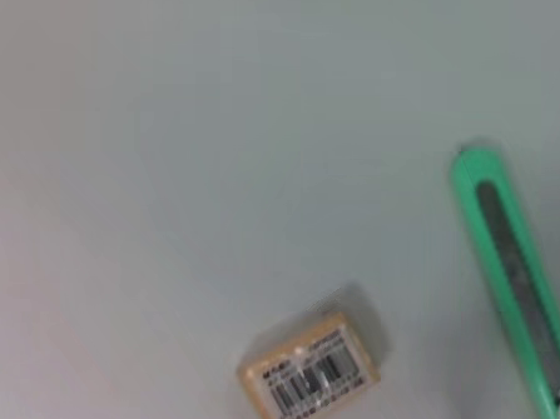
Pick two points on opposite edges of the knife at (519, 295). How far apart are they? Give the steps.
Real size ≈ 1.7 cm
Opposite edges: (495, 306), (549, 284)
Size in the image = √((549 − 495)² + (306 − 284)²) = 58 px
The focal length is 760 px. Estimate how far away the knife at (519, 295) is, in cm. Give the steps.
Distance = focal length × real size / size in the image = 760 × 1.7 / 58 = 22.3 cm
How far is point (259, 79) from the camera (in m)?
0.214
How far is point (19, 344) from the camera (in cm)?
19.8
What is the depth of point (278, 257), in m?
0.210
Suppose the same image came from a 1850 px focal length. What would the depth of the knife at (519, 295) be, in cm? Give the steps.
Distance = focal length × real size / size in the image = 1850 × 1.7 / 58 = 54.2 cm
